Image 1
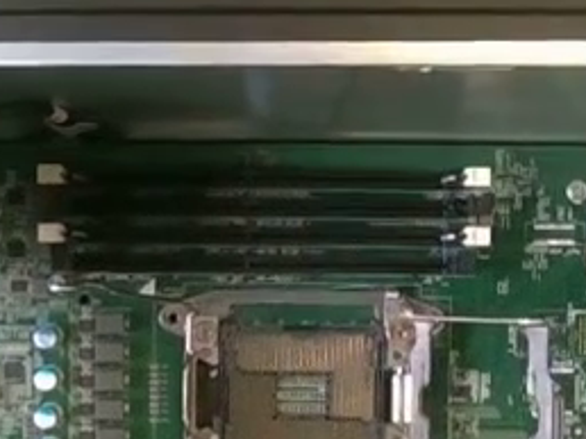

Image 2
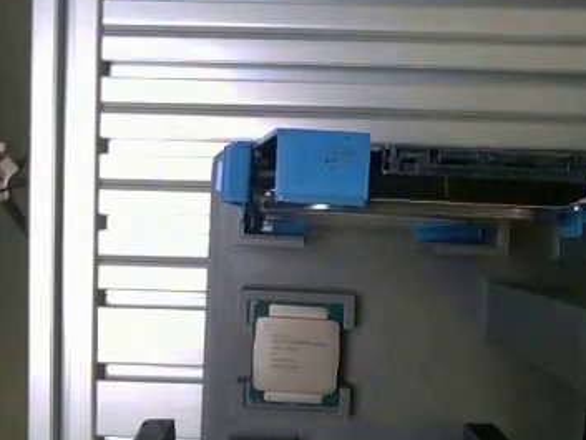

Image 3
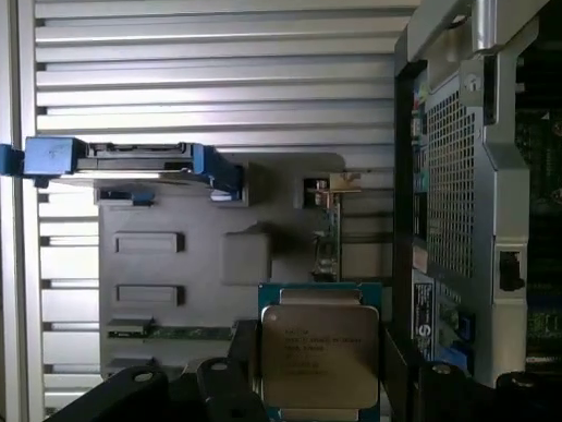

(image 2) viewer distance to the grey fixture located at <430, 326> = 33.8 centimetres
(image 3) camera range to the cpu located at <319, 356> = 13.7 centimetres
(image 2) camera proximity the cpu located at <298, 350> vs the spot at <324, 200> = the spot at <324, 200>
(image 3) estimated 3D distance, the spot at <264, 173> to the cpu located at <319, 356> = 25.4 centimetres
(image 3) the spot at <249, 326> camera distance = 14.0 centimetres
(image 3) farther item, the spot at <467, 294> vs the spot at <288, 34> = the spot at <288, 34>
